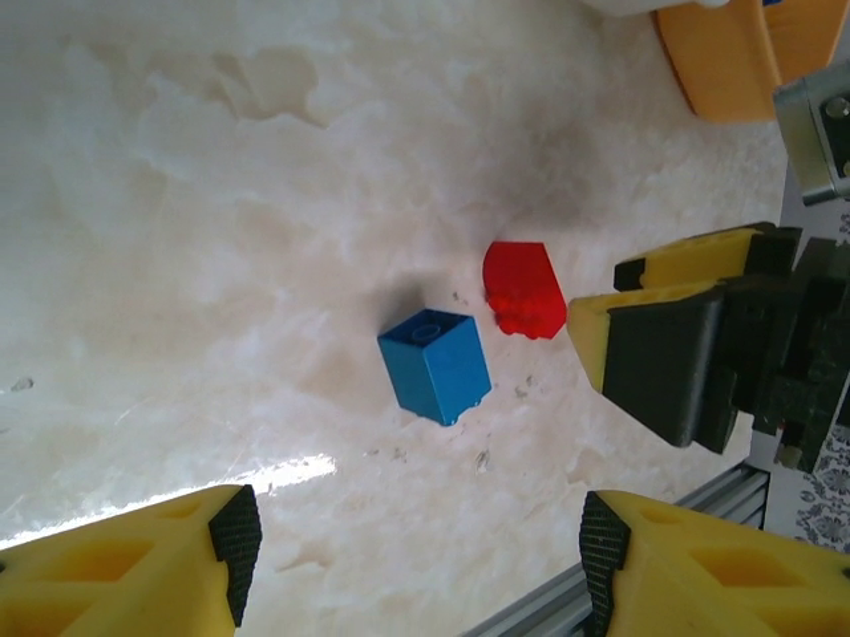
Input: What width must the gripper clear to close on the blue lego near <437, 365>? Roughly is fine.
Output: approx. 43mm
Input: Where along the depth axis is the blue lego near <437, 365>, counting from the camera? Roughly is fine.
Output: approx. 217mm
